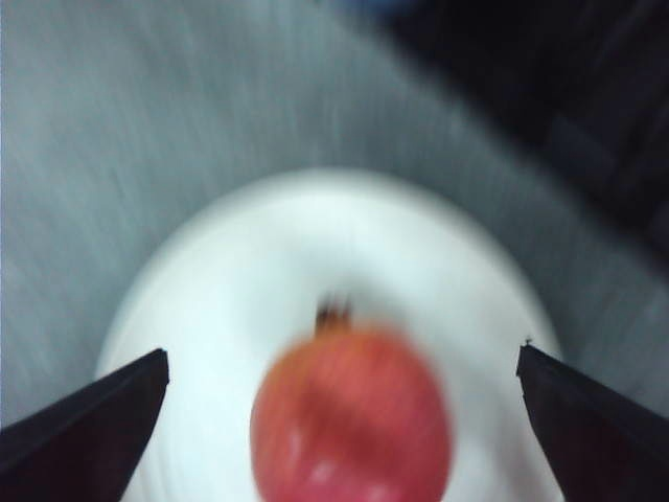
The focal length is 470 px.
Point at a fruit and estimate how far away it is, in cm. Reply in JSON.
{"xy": [351, 423], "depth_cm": 14.4}
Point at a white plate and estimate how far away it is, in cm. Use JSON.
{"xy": [235, 284], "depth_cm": 22.8}
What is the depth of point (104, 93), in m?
0.264
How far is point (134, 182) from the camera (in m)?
0.251
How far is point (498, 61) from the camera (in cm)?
21.3
